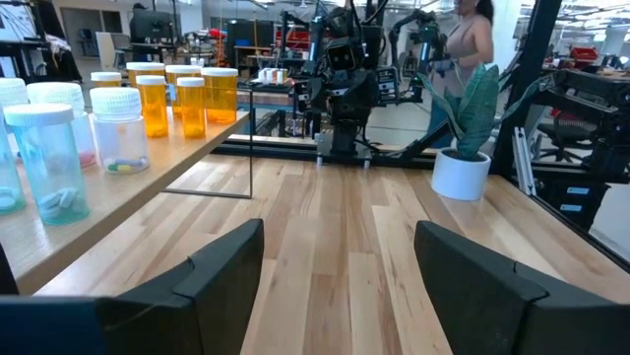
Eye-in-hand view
- the white cap at (x=31, y=114) L/R of the fingertips: left
- required vertical TCP shift to the white cap at (x=31, y=114), wrist frame (cm): up by 3.3
- forward reach from fingertips to the white cap at (x=31, y=114) (cm): 5.4
